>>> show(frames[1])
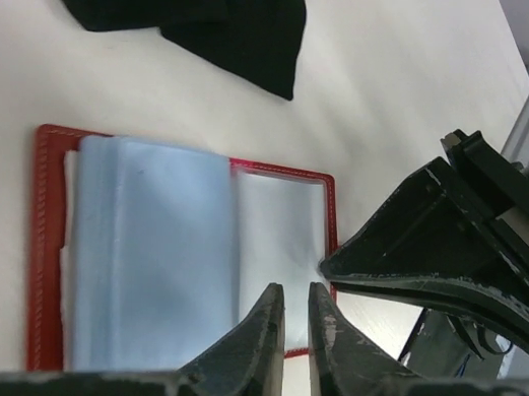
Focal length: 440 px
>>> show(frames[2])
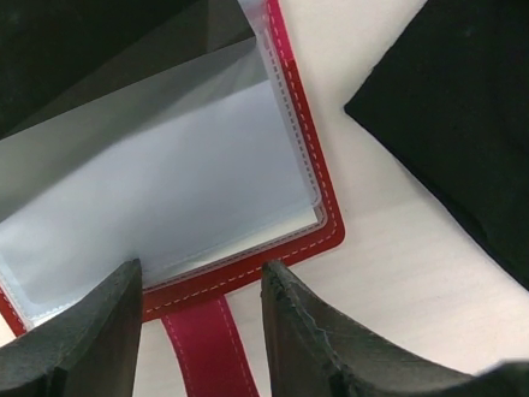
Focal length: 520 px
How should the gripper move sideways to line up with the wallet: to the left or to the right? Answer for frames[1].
left

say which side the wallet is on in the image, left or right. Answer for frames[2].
left

